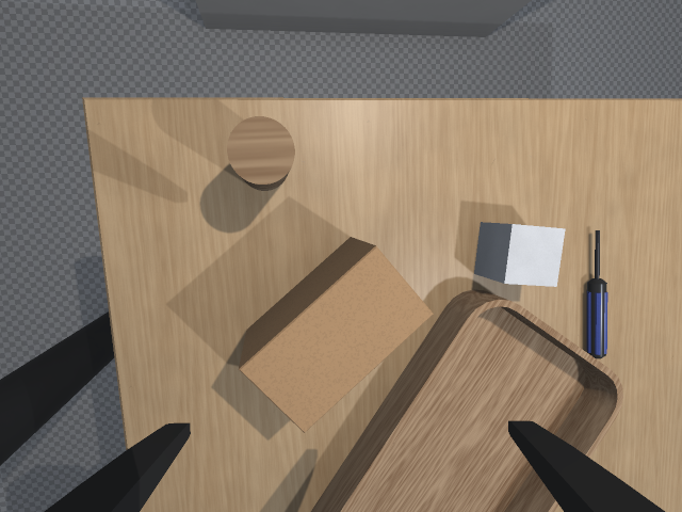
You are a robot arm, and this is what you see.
| the spot at x=288, y=460 z distance from camera | 30 centimeters |
| more distant: the cylinder seen at x=261, y=153 or the tray seen at x=473, y=416 | The tray |
| nearest pick (the box seen at x=330, y=332, the screwdriver seen at x=597, y=309) | The box |
| estimated depth of the block seen at x=519, y=254 | 27 centimeters |
| range to the spot at x=581, y=374 | 33 centimeters |
| measured depth of the spot at x=354, y=177 | 28 centimeters |
| depth of the spot at x=168, y=356 | 27 centimeters |
